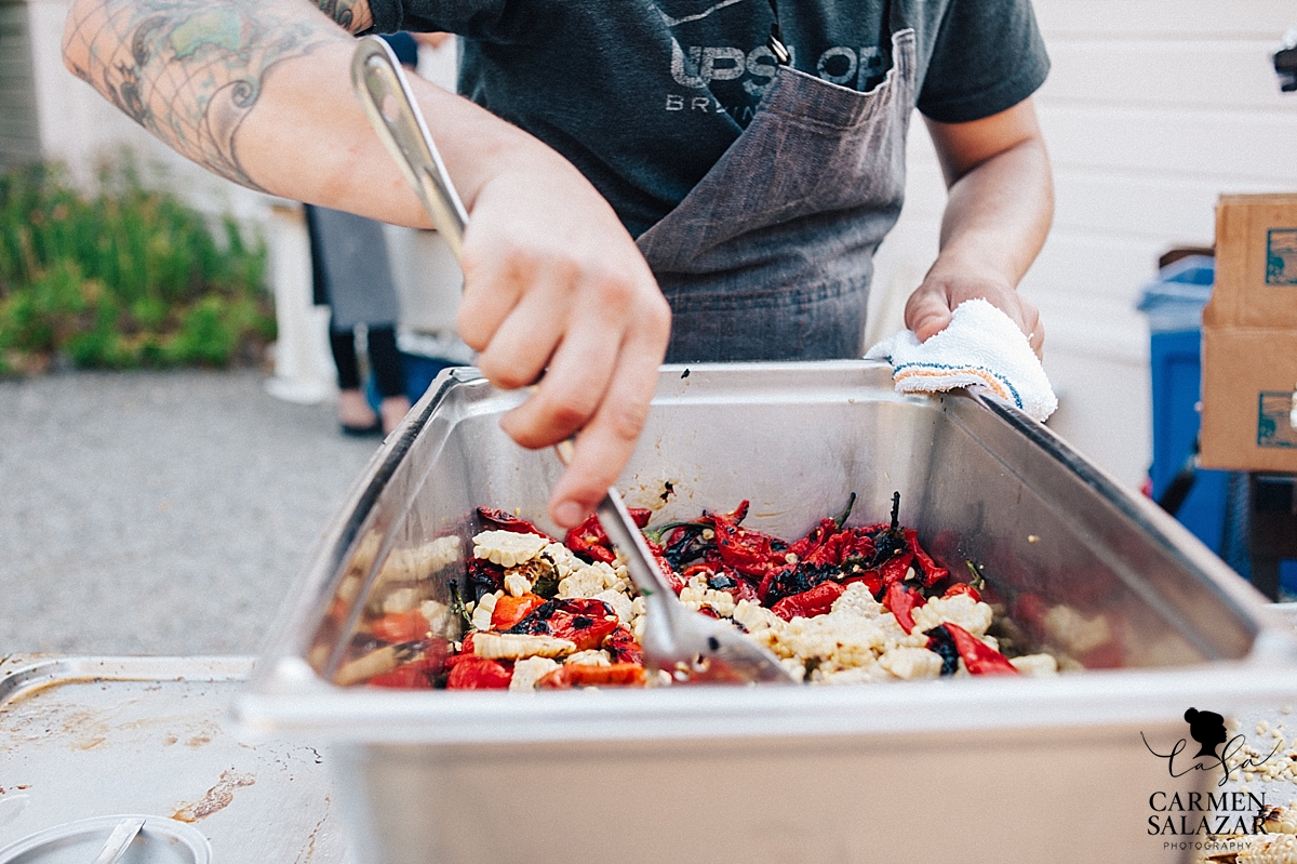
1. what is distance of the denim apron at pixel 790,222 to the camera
The camera is 109.5 cm from the denim apron at pixel 790,222.
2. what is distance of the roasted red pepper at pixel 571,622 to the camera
The camera is 80.4 cm from the roasted red pepper at pixel 571,622.
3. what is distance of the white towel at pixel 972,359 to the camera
The camera is 89.7 cm from the white towel at pixel 972,359.
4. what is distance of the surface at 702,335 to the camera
The camera is 109.5 cm from the surface at 702,335.
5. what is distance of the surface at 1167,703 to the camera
The camera is 54.6 cm from the surface at 1167,703.
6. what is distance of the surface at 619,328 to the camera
The camera is 65.4 cm from the surface at 619,328.
